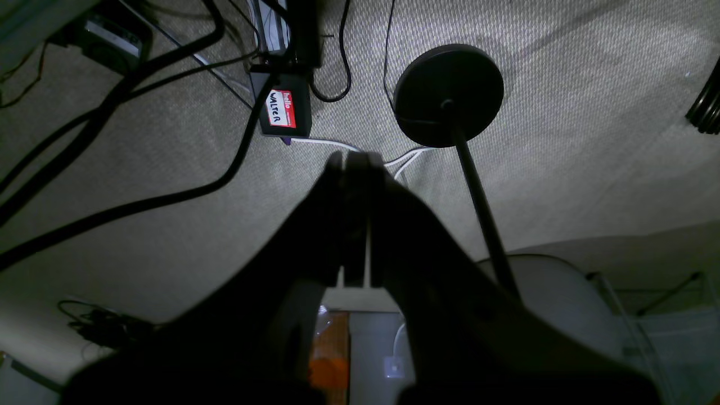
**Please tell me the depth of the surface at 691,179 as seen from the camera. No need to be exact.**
703 mm

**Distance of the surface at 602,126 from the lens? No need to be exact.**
606 mm

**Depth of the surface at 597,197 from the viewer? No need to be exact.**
753 mm

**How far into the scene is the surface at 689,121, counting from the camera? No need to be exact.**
593 mm

